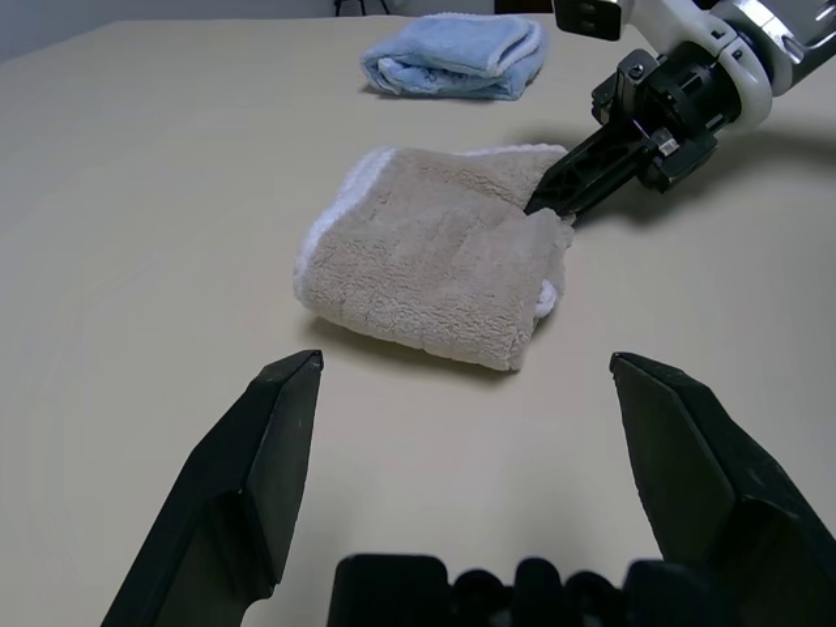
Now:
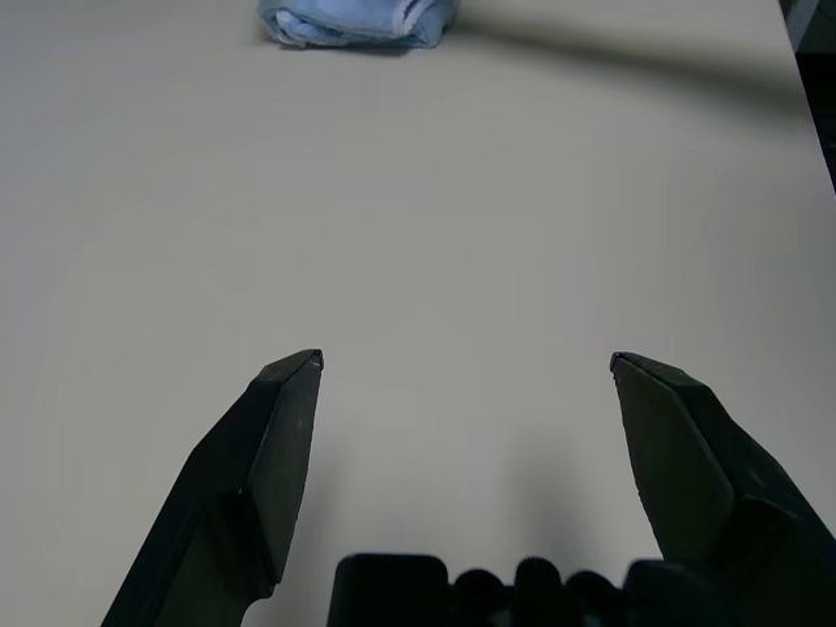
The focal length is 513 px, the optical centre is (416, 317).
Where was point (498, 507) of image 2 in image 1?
[600, 547]
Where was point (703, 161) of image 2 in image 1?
[812, 209]
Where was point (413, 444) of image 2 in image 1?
[512, 476]
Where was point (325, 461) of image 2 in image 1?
[425, 485]
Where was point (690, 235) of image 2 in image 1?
[800, 285]
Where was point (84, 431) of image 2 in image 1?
[199, 436]
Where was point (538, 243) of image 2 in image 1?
[637, 285]
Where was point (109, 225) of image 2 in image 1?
[222, 248]
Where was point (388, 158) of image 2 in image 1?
hidden
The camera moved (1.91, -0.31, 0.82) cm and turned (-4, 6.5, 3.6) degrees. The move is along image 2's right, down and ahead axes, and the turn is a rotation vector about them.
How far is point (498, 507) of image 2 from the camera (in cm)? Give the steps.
Same point in image 1: (600, 547)
Lens distortion: small
With the camera's turn undone = (600, 547) rotated by (4, -6.5, -3.6) degrees = (545, 489)
Shift in x = 545 - 498 = 47 px
Pixels from centre = 545 - 416 = 129 px
Depth = (focal length * move right - pixels from centre * move ahead) / shift = (513 * 1.91 - 129 * 0.82) / 47 = (979.83 - 105.78) / 47 = 874.05 / 47 = 18.6 cm
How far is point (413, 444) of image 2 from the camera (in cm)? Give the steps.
Same point in image 1: (512, 476)
Lens distortion: small
With the camera's turn undone = (512, 476) rotated by (4, -6.5, -3.6) degrees = (460, 431)
Shift in x = 460 - 413 = 47 px
Pixels from centre = 460 - 416 = 44 px
Depth = (focal length * move right - pixels from centre * move ahead) / shift = (513 * 1.91 - 44 * 0.82) / 47 = (979.83 - 36.08) / 47 = 943.75 / 47 = 20.1 cm
